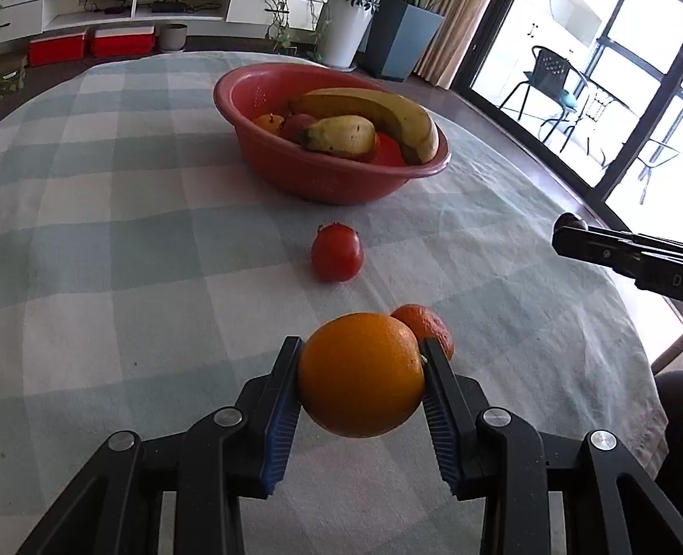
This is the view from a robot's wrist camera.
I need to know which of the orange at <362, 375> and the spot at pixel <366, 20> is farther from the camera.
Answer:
The more distant is the spot at pixel <366, 20>.
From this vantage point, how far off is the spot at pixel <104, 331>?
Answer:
Approximately 15 centimeters.
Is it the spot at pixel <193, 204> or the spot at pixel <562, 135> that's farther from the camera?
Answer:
It's the spot at pixel <562, 135>.
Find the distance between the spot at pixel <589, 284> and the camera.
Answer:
I'd estimate 32 centimeters.
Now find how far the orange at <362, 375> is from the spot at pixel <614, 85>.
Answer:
roughly 384 centimeters
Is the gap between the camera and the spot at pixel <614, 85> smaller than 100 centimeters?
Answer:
No.
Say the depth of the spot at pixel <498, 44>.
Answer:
I'd say 221 centimeters.
